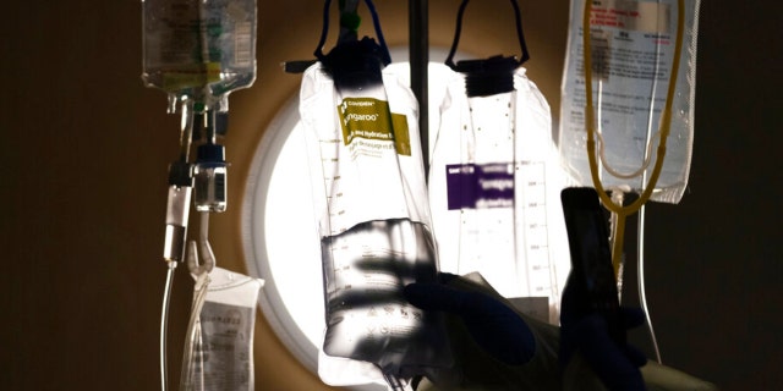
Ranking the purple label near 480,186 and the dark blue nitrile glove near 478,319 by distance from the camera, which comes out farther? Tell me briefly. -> The purple label, I'd say.
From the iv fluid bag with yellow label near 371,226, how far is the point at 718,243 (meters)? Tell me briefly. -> The distance is about 0.54m.
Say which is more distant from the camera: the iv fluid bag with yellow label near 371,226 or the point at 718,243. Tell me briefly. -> Farther: the point at 718,243
